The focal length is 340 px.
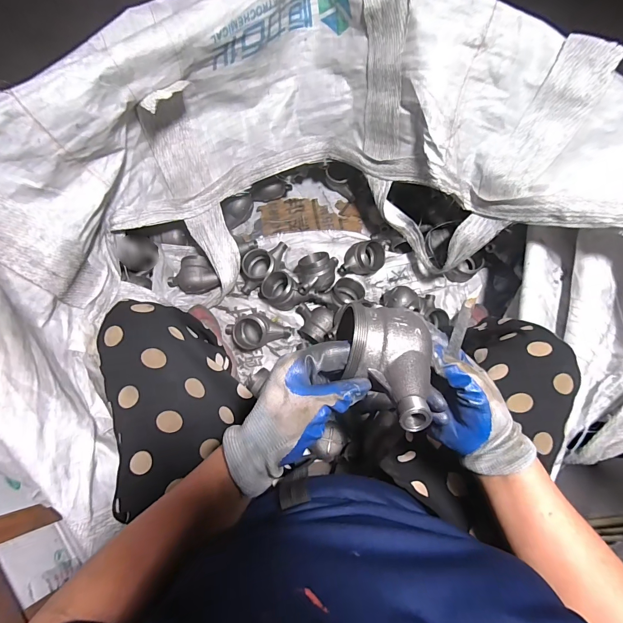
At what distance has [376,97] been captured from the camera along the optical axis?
2.374 feet

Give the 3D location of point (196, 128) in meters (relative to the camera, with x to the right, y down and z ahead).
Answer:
(-0.253, -0.404, 0.751)

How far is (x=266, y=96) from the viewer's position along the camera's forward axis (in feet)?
2.56

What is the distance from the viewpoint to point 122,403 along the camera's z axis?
1.276 feet

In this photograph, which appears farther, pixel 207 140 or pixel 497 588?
pixel 207 140

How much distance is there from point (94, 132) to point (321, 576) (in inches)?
28.10

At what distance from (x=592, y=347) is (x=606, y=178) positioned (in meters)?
0.30

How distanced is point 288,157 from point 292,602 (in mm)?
850

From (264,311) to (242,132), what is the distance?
1.411 feet

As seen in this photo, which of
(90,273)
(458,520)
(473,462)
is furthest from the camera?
(90,273)

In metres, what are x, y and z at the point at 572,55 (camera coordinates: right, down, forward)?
(0.447, -0.438, 0.571)

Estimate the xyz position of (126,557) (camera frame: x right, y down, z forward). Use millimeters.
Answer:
(-140, 187, 256)

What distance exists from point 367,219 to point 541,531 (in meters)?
0.82

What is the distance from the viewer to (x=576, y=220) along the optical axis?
58.4cm

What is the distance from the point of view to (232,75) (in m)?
0.69

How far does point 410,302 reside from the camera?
78.7 centimetres

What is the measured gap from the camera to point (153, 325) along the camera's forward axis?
1.346 ft

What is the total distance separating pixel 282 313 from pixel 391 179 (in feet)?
1.36

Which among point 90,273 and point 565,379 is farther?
point 90,273

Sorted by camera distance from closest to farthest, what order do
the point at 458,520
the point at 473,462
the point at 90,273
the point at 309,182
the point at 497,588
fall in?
the point at 497,588 → the point at 473,462 → the point at 458,520 → the point at 90,273 → the point at 309,182

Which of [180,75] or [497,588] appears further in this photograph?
[180,75]

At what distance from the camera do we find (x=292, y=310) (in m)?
0.86

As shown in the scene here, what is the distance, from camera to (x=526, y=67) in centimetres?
60.2
